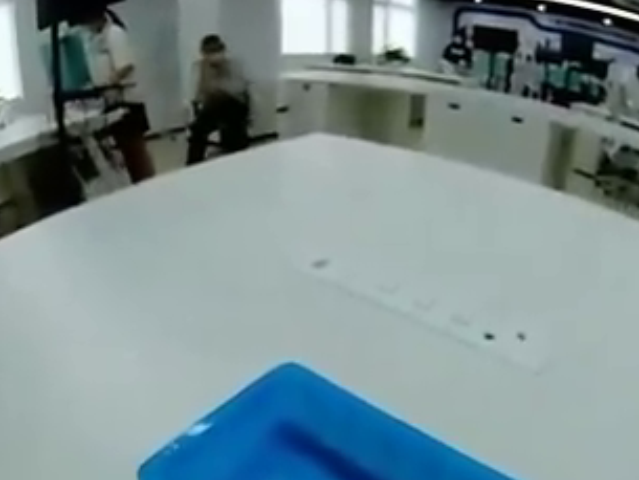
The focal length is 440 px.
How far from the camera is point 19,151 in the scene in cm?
162.3

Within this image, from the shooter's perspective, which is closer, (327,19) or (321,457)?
(321,457)

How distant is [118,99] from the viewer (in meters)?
2.109

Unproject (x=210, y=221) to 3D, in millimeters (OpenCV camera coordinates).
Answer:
(-150, -29, 604)

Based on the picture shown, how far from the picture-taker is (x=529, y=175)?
223.1 cm

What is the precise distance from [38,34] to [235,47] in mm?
1857

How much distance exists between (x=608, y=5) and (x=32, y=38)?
6.109 metres

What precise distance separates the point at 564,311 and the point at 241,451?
356 mm

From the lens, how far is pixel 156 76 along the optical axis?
413.5cm

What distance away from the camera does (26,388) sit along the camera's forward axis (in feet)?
0.979

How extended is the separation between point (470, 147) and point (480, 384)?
2.317 metres

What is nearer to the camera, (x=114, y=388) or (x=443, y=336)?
(x=114, y=388)

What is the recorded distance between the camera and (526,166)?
2.225m

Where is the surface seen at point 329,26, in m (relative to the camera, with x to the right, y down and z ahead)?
(0.140, -2.791, 5.279)

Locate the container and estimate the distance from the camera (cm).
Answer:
(361, 474), 23.6 cm

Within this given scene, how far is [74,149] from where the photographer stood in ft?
6.305

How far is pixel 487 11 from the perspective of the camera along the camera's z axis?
211.85 inches

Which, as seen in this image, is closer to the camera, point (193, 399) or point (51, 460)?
point (51, 460)
